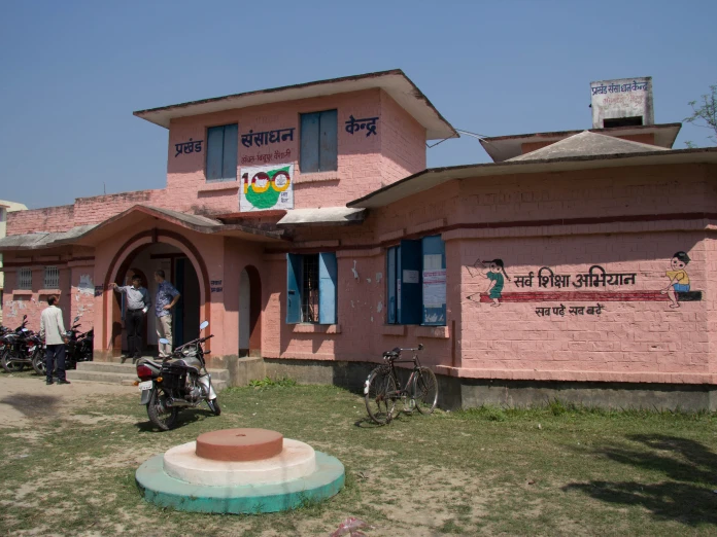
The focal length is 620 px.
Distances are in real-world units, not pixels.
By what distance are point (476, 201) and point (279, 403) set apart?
4.72 metres

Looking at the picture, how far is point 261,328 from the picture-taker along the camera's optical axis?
13.2m

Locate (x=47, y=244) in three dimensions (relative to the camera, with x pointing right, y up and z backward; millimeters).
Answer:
(-7538, 588, -15094)

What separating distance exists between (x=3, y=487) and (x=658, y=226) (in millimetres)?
8454

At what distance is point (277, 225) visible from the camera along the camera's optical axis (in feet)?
40.4

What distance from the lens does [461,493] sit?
18.5 ft

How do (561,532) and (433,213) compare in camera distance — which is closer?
(561,532)

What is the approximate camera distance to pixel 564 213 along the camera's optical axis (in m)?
9.03

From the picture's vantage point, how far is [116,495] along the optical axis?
553cm

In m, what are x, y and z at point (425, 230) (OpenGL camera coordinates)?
(1.12, 0.62, -10.28)

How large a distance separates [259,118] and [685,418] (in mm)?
9838

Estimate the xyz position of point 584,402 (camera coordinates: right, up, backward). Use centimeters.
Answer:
(320, -190, -878)

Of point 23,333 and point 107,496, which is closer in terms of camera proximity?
point 107,496

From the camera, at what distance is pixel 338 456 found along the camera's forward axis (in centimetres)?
695

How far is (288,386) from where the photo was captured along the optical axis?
12.5 meters

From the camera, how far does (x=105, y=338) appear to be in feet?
43.4

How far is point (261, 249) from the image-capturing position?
1323cm

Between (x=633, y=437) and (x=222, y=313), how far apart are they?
7.56 meters

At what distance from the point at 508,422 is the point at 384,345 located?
131 inches

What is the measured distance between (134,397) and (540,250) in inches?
289

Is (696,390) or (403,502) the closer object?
(403,502)

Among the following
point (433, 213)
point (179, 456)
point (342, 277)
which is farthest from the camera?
point (342, 277)

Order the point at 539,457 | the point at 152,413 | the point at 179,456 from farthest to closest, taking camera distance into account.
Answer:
the point at 152,413, the point at 539,457, the point at 179,456
